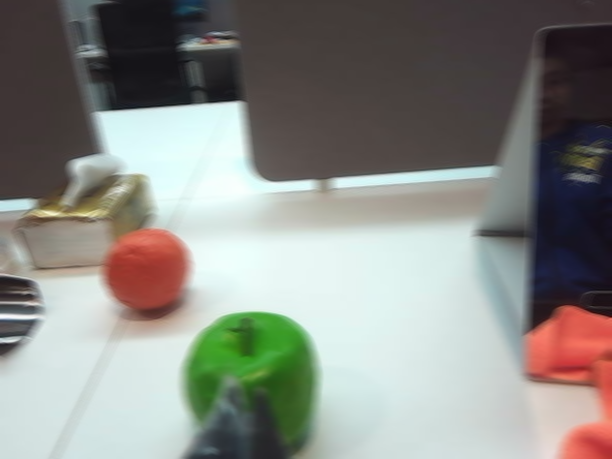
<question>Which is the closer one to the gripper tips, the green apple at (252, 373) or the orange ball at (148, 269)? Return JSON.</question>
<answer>{"result": "green apple"}</answer>
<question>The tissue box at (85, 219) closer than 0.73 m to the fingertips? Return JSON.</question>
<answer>{"result": true}</answer>
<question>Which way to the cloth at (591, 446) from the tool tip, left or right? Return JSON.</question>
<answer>{"result": "right"}</answer>
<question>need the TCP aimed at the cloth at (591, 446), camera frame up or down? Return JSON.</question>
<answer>{"result": "down"}</answer>
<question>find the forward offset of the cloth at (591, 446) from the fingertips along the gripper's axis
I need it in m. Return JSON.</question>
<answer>{"result_m": 0.094}</answer>
